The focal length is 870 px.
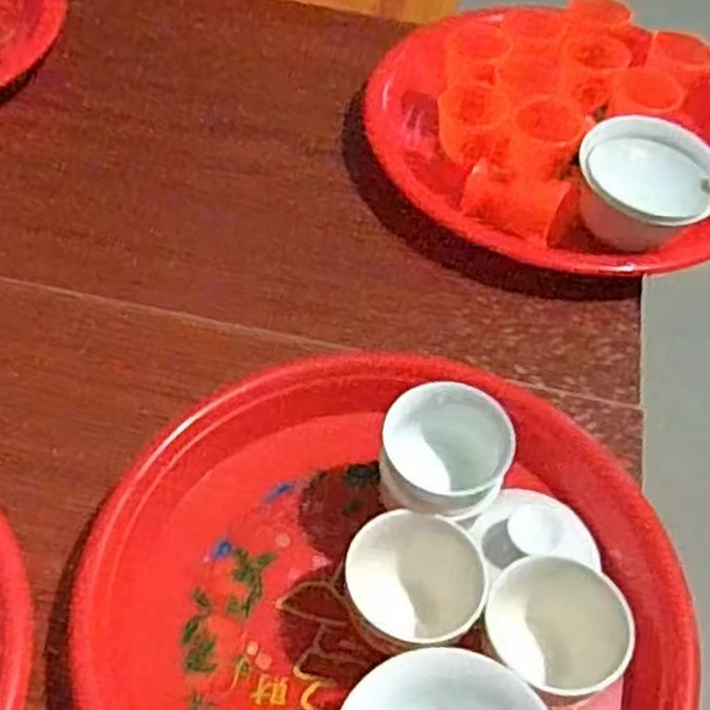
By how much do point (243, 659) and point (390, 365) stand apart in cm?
15.7

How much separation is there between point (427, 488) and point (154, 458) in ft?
0.417

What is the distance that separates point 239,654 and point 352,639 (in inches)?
1.95

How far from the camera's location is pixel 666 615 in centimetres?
37.1

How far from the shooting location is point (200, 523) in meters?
0.408

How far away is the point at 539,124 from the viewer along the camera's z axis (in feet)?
1.730

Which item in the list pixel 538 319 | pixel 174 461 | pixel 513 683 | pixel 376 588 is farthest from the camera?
pixel 538 319

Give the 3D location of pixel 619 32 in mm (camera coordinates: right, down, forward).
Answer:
(171, -209, 582)

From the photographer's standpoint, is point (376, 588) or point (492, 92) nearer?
point (376, 588)

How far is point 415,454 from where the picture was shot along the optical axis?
15.30 inches

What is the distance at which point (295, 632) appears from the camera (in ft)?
1.240

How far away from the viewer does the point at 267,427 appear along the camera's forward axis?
1.411 ft

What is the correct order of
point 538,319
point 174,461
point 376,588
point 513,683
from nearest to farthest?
point 513,683
point 376,588
point 174,461
point 538,319

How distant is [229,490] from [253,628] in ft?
0.228

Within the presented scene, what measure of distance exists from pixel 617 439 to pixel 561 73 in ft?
0.783

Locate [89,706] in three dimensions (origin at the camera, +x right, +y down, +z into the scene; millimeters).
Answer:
(-102, 136, 329)

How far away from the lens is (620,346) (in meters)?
0.495

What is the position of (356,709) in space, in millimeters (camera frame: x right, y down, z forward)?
(0, 129, 313)

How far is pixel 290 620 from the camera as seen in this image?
1.250ft

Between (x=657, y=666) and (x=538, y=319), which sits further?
(x=538, y=319)

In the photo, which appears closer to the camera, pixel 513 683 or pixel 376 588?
pixel 513 683

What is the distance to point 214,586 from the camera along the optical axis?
0.387 m

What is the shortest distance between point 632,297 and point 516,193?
91 millimetres
